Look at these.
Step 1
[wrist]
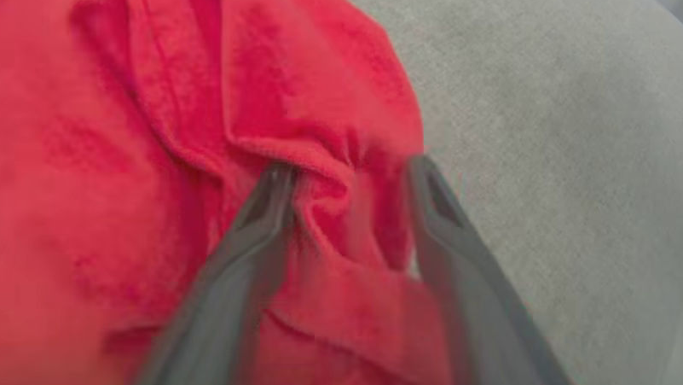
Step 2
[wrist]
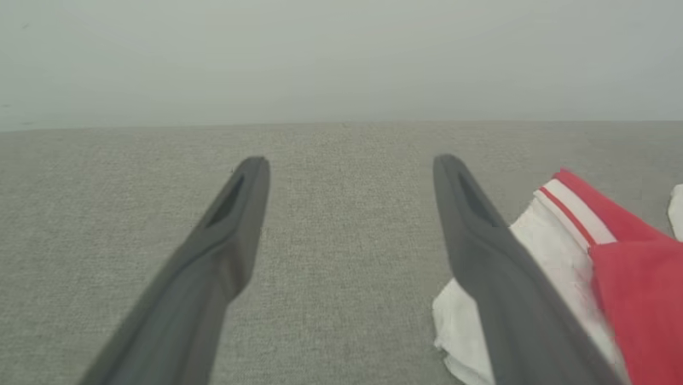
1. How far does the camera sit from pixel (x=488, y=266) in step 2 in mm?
76
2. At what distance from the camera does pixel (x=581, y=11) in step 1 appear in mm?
293
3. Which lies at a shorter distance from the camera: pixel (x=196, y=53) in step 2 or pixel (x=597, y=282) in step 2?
pixel (x=597, y=282) in step 2
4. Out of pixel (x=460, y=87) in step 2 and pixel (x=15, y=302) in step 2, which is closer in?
pixel (x=15, y=302) in step 2
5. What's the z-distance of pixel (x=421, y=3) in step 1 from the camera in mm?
230
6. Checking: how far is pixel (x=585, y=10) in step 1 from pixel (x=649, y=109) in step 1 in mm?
97
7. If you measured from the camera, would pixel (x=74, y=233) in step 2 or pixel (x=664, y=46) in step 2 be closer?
pixel (x=74, y=233) in step 2
